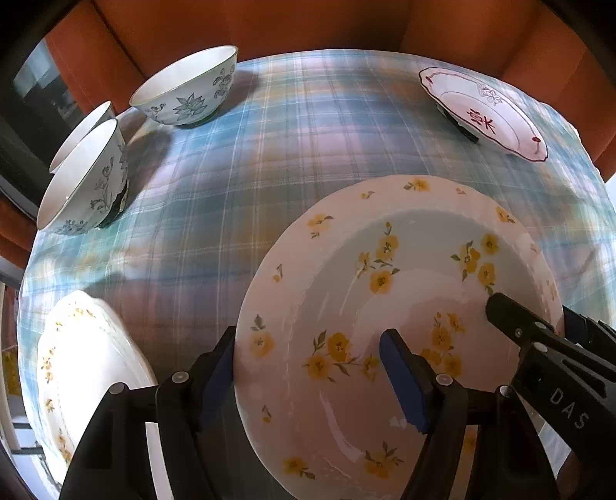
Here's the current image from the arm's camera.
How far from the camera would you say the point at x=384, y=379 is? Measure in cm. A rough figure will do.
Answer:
~11 cm
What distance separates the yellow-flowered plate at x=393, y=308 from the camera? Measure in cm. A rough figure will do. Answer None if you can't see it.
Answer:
~13 cm
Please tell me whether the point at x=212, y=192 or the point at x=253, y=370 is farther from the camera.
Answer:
The point at x=212, y=192
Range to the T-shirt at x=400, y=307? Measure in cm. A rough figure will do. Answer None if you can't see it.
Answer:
None
